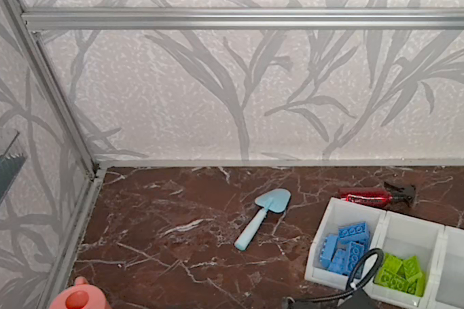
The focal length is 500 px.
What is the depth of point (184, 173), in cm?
121.8
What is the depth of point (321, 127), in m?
1.198
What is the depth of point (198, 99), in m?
1.131
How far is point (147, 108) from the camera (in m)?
1.148
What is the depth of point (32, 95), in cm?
103.3
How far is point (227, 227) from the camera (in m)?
1.108
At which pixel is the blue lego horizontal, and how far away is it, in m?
(360, 231), 1.043 m
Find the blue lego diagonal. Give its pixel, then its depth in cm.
(327, 248), 104.2 cm
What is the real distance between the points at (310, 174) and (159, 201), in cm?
36.3
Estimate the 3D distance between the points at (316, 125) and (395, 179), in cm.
22.8
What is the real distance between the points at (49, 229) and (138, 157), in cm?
27.4
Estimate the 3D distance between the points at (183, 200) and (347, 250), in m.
0.410
